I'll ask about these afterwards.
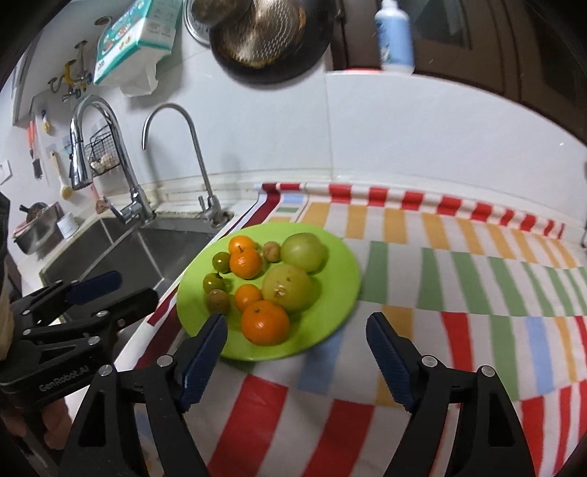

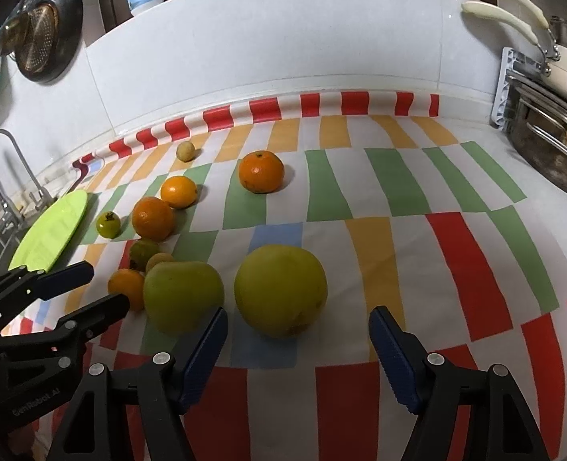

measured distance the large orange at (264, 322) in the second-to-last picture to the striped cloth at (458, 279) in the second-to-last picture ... 24.6 cm
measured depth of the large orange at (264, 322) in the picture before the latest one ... 17.5 cm
